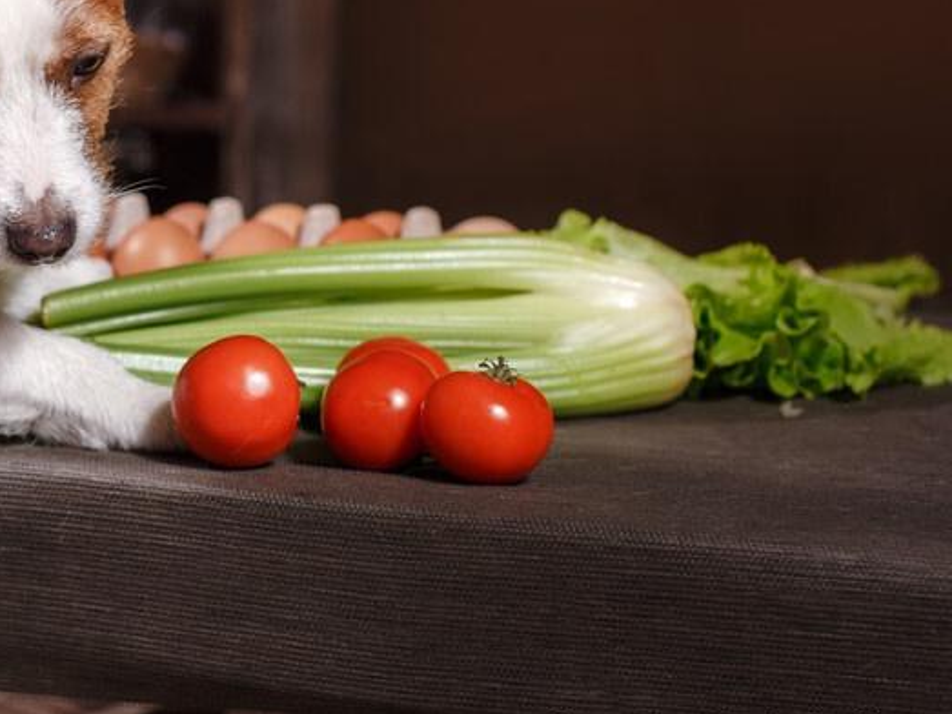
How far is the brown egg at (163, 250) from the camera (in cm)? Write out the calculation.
Edge pixels: (110, 259), (200, 241)
True span ≈ 4.3 cm
Span in pixels = √((200 - 110)² + (259 - 241)²) = 92 px
Focal length ≈ 4370 px
Distance from the camera = focal length · true span / span in pixels = 4370 · 4.3 / 92 = 204.2 cm
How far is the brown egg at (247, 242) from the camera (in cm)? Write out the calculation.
Edge pixels: (210, 252), (295, 242)
True span ≈ 4.1 cm
Span in pixels = √((295 - 210)² + (252 - 242)²) = 86 px
Distance from the camera = focal length · true span / span in pixels = 4370 · 4.1 / 86 = 208.3 cm
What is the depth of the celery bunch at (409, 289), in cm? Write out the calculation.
Edge pixels: (39, 309), (694, 330)
True span ≈ 29.4 cm
Span in pixels = √((694 - 39)² + (330 - 309)²) = 655 px
Distance from the camera = focal length · true span / span in pixels = 4370 · 29.4 / 655 = 196.1 cm
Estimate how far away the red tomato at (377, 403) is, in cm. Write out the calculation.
Edge pixels: (387, 349), (387, 471)
True span ≈ 5.2 cm
Span in pixels = 471 - 349 = 122 px
Distance from the camera = focal length · true span / span in pixels = 4370 · 5.2 / 122 = 186.3 cm
